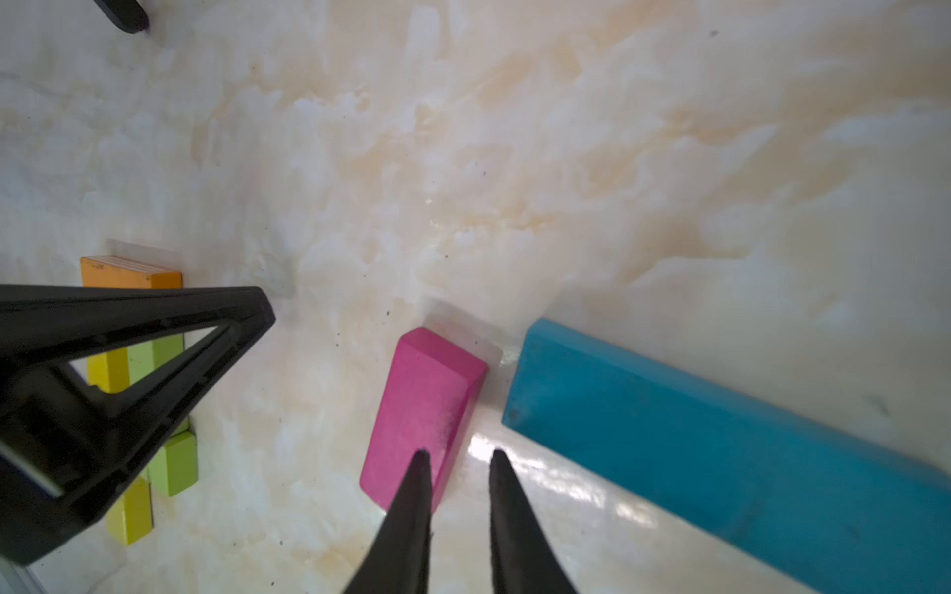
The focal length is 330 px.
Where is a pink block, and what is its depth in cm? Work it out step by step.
Location: (434, 384)
Endpoints: (379, 409), (462, 439)
Apparent size = √((462 − 379)² + (439 − 409)²) = 88 px
Physical size ≈ 2.9 cm
Depth = focal length × physical size ÷ apparent size = 330 × 2.9 ÷ 88 = 10.9 cm
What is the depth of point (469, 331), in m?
0.114
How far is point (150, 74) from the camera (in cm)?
18.0
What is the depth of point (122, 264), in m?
0.192
